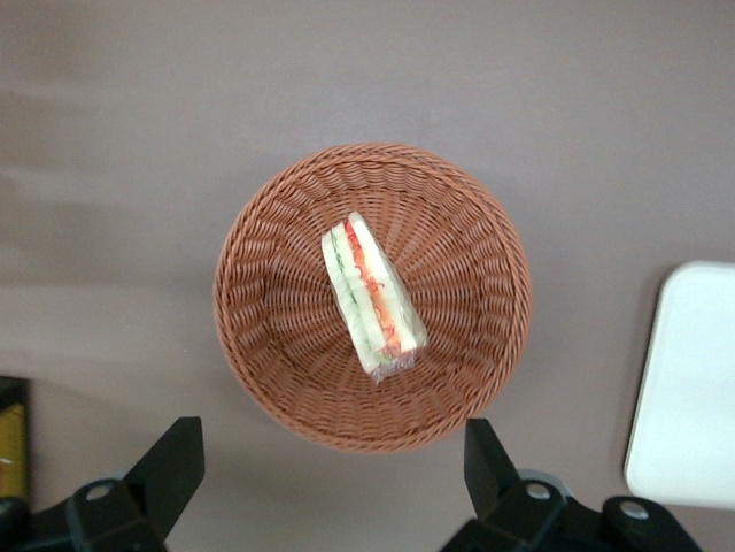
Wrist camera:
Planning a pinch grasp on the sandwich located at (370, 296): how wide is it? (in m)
0.057 m
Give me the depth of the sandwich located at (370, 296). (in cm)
36.6 cm
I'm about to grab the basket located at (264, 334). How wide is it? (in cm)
29.1 cm
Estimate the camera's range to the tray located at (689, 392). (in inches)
18.8 in
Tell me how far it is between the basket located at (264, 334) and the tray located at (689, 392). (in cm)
45.8 cm
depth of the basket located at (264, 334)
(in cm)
45.6 cm
